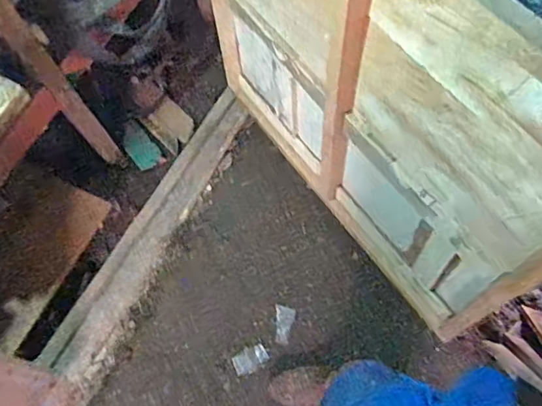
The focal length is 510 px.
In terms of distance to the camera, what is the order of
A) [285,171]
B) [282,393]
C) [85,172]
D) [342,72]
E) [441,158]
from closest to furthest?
[441,158] < [342,72] < [282,393] < [85,172] < [285,171]

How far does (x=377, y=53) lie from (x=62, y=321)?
3.784 ft

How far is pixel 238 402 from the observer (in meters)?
1.369

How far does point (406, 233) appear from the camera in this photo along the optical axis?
3.964 feet

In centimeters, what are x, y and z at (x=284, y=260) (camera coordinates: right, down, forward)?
(4.1, 17.5, 155.9)

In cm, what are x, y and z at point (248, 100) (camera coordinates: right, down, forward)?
(-7.2, -32.9, 164.1)

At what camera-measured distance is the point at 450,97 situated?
792mm

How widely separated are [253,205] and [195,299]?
0.348m

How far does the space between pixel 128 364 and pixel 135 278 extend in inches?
9.93

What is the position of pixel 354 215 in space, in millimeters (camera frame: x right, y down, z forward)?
(232, 33, 1410)

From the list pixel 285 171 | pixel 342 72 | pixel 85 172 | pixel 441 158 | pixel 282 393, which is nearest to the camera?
pixel 441 158

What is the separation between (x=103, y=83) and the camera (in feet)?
5.393

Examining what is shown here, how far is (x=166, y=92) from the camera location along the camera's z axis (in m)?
1.757

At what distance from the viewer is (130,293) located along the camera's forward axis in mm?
1530

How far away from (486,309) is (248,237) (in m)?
0.804

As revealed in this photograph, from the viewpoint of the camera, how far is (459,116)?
80.5 centimetres

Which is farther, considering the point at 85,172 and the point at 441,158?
the point at 85,172

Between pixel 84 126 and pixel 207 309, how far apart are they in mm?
642

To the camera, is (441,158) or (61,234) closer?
(441,158)

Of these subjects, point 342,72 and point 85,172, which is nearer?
point 342,72

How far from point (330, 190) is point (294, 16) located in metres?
0.504

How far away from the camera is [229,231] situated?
161.5 centimetres

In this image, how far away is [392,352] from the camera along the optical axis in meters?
1.428
